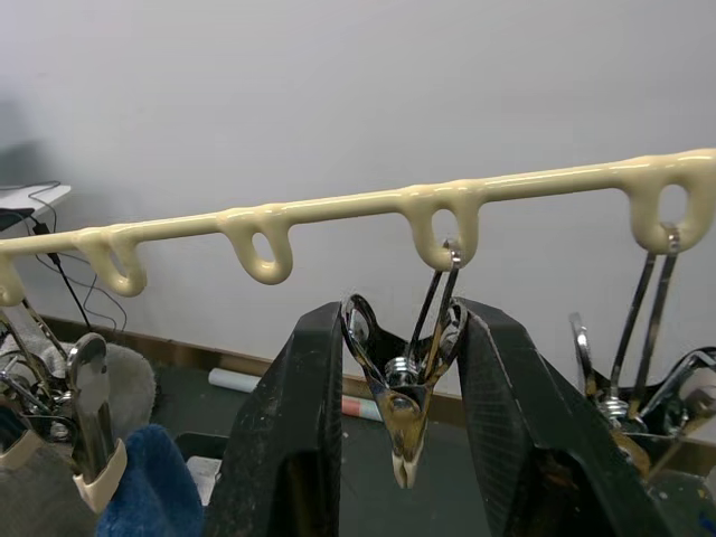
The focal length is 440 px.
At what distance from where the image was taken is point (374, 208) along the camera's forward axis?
10.0 cm

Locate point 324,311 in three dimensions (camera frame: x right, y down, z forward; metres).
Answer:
(-0.007, 0.010, 0.095)

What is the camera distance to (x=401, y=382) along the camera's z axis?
9.9cm

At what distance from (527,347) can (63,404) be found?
14.9cm

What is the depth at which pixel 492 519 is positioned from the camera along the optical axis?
0.246ft

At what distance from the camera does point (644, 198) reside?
0.09 meters

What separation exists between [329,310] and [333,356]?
0.02m

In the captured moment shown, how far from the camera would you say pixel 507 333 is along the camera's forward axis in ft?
0.26

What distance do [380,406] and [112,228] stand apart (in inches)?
3.14

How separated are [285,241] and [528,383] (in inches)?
2.53

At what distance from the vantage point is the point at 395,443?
0.11 meters

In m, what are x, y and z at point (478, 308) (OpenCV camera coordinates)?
(0.026, 0.010, 0.095)

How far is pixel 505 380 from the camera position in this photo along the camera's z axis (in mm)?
70

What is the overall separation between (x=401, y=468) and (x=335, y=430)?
57 millimetres

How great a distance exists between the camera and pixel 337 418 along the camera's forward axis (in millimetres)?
75

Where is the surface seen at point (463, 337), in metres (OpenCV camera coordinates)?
(0.024, 0.016, 0.096)

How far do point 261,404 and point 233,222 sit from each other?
0.176 ft

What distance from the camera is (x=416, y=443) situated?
10.5 cm
